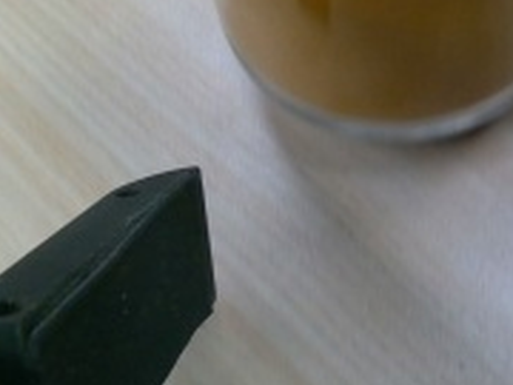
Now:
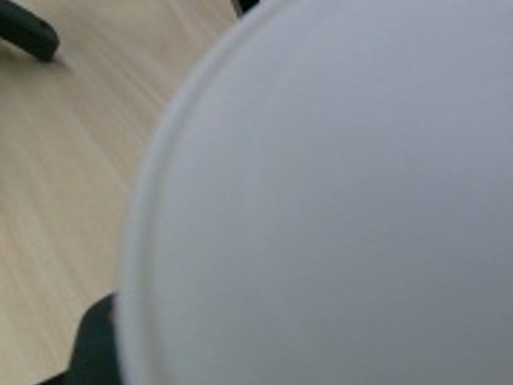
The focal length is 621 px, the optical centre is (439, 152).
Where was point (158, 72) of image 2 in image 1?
out of view
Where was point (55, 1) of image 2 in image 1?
out of view
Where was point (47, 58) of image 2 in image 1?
out of view
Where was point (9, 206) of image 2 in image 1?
out of view
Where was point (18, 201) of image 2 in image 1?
out of view
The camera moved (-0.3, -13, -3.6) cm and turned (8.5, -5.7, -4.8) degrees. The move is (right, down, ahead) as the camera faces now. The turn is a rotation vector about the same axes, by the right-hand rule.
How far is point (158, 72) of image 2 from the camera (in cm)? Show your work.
Same point in image 1: out of view, so can't triangulate
Estimated depth ≈ 31.9 cm
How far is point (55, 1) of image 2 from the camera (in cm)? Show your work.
Same point in image 1: out of view, so can't triangulate
Estimated depth ≈ 35.7 cm
